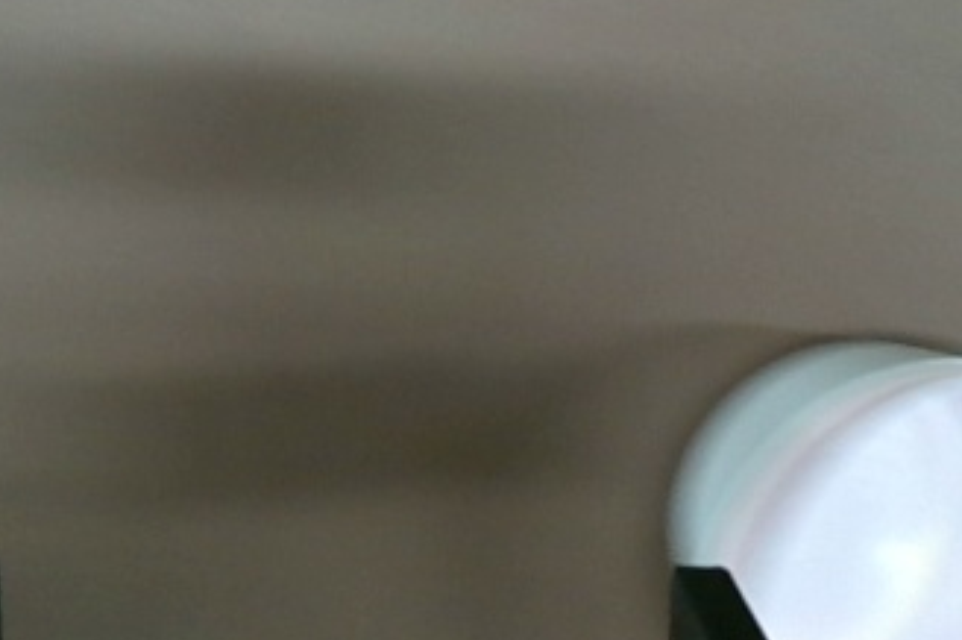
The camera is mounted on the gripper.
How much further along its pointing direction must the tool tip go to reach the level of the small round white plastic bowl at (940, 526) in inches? roughly 5.9 inches
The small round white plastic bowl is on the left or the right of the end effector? right
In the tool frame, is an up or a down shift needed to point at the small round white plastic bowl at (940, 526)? down
